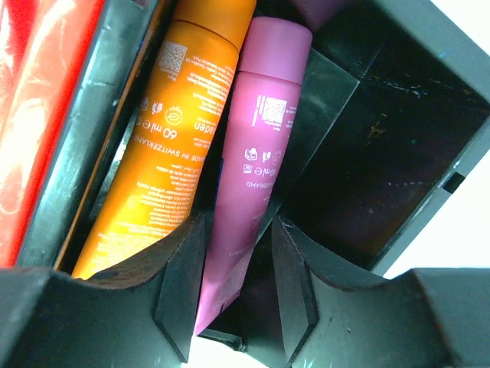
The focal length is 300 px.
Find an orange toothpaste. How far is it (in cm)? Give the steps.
Location: (150, 195)
Edges: (134, 127), (205, 154)
Size in the image = √((205 − 134)² + (154 − 127)²) = 76 px
Actual size ≈ 2.9 cm
Depth = focal length × actual size ÷ size in the image = 300 × 2.9 ÷ 76 = 11.4 cm
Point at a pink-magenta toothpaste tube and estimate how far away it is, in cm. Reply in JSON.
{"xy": [276, 47], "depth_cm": 11.8}
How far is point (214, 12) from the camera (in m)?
0.106
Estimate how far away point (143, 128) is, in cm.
11.3
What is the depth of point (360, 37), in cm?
10.4
